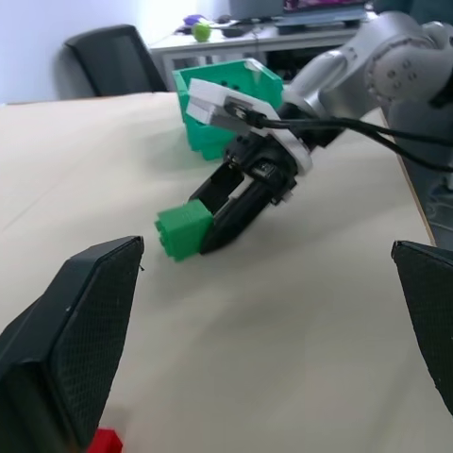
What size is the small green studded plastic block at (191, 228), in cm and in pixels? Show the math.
True size ~ 4.3 cm
Opposite edges: (161, 240), (212, 221)
Apparent size = sqrt((212 - 161)**2 + (240 - 221)**2) = 54 px
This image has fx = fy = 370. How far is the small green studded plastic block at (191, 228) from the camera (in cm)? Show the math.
Depth = focal length * true size / apparent size = 370 * 4.3 / 54 = 29.5 cm
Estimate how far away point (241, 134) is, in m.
0.309
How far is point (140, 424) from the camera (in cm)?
19.0
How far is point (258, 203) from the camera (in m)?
0.294
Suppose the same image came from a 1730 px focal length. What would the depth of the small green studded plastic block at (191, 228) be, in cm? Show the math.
Depth = focal length * true size / apparent size = 1730 * 4.3 / 54 = 137.8 cm
